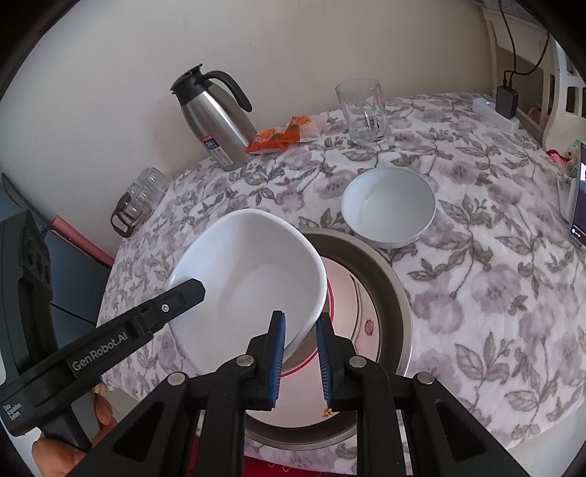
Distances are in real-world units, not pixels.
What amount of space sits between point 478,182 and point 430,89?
360mm

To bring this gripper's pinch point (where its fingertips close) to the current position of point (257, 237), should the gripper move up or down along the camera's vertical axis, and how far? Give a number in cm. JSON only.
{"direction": "up", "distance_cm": 5.2}

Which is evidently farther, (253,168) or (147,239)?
(147,239)

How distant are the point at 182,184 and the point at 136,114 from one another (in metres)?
0.311

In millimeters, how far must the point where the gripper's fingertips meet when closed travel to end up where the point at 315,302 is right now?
21

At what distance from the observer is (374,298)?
0.194 metres

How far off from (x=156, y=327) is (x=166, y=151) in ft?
2.433

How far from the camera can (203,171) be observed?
1.927 ft

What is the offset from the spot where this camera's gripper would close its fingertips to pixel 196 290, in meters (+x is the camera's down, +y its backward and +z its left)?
(-0.013, -0.024, 0.075)

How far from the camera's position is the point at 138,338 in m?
0.086

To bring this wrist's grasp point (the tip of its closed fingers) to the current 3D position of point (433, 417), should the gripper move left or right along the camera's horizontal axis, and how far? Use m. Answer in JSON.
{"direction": "right", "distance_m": 0.038}

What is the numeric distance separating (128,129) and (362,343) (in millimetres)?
874

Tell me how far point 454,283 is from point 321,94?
524 mm

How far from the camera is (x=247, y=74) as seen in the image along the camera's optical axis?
16.30 inches

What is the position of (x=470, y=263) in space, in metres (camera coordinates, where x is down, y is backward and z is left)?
(0.005, -0.211, -0.206)

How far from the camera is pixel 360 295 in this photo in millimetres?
204

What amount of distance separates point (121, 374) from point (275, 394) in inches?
22.02

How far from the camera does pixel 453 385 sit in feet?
0.534

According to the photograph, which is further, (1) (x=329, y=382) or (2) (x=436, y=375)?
(2) (x=436, y=375)

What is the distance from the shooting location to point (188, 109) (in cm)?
36.9

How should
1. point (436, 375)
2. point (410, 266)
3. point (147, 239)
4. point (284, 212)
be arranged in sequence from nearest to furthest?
point (436, 375) < point (410, 266) < point (284, 212) < point (147, 239)

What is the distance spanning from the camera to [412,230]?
0.237 meters

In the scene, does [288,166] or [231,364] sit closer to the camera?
[231,364]

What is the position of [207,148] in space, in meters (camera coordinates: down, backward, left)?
(-0.261, -0.457, 0.213)

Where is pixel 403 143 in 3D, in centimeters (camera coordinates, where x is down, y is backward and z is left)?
(-20.7, -33.4, -19.2)

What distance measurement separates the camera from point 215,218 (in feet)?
1.432

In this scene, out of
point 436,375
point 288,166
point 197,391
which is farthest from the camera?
point 288,166
